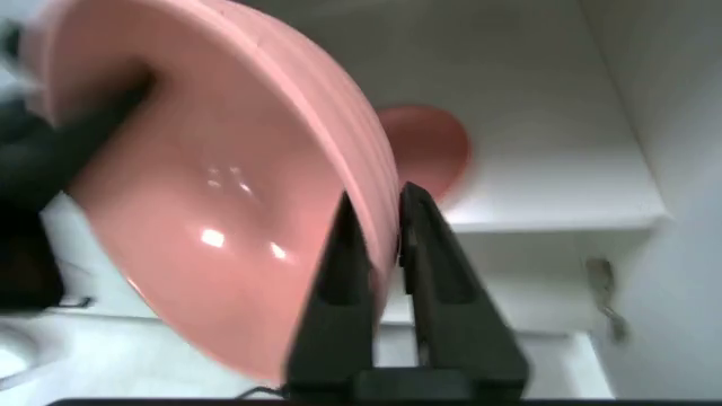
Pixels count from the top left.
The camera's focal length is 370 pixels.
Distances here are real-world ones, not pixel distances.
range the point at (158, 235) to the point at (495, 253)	55.6 centimeters.
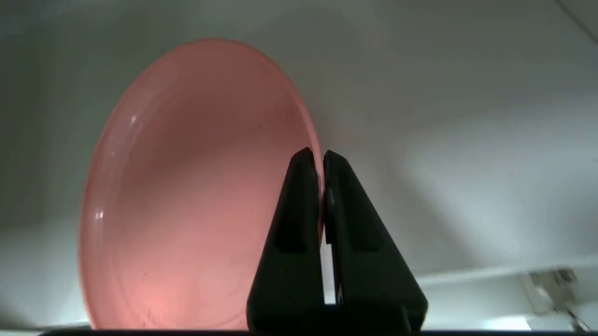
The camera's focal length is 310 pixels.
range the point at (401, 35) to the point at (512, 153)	11.3 centimeters.
